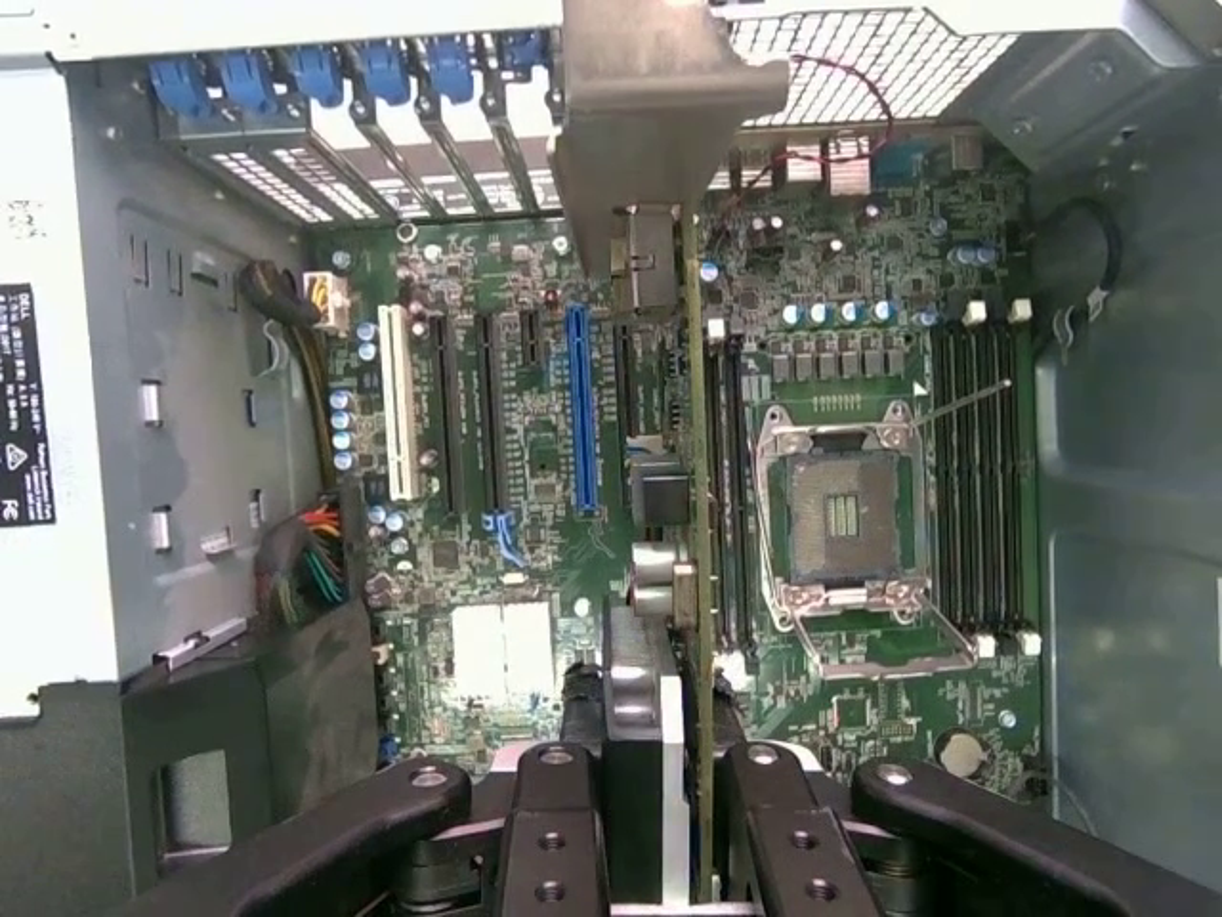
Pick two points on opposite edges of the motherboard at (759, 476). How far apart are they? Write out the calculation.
Actual span ≈ 30.5 cm
Opposite edges: (362, 493), (1032, 465)
Apparent span = √((1032 − 362)² + (493 − 465)²) = 671 px
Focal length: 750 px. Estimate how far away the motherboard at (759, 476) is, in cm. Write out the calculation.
Depth = focal length × actual span / apparent span = 750 × 30.5 / 671 = 34.1 cm
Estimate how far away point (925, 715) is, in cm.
34.7
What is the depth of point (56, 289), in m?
0.20
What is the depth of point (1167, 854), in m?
0.27
